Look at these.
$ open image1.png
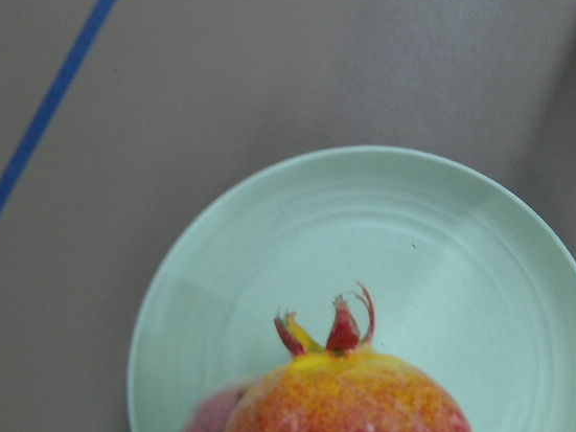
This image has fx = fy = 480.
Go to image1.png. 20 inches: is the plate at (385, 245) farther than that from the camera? no
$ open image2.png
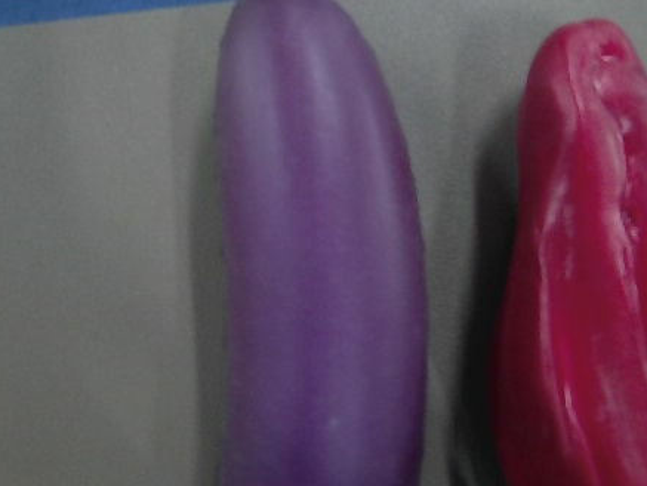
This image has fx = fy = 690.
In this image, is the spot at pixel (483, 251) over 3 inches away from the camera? yes
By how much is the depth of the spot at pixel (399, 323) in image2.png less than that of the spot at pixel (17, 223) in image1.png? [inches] 5.6
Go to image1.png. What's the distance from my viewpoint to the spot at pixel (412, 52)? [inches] 10.6
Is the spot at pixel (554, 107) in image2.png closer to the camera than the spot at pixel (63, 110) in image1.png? yes
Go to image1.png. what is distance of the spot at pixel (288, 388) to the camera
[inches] 6.2
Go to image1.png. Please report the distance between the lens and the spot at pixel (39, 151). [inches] 10.8
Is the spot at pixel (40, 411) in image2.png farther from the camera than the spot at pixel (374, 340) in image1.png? no
